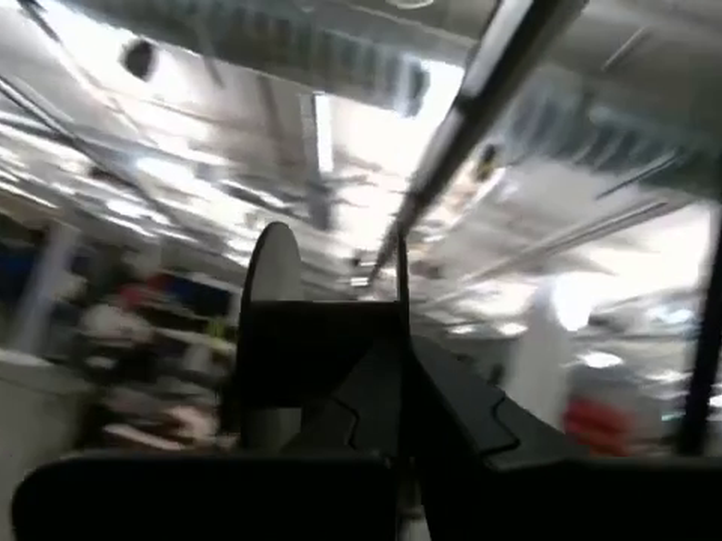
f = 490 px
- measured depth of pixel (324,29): 230 cm
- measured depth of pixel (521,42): 140 cm
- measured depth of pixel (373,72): 243 cm
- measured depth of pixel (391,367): 9 cm
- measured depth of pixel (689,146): 241 cm
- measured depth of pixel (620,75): 247 cm
